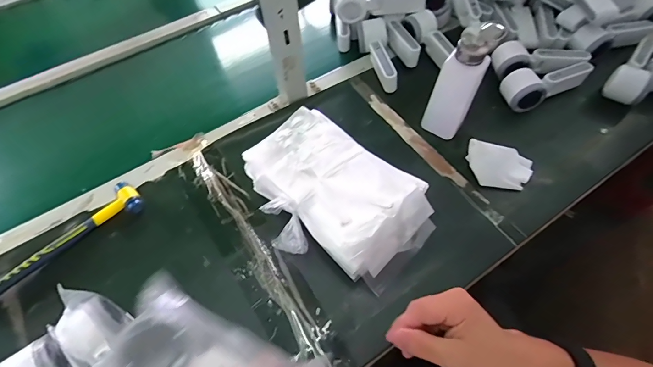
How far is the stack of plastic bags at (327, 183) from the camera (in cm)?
51.2
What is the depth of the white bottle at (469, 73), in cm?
53.7
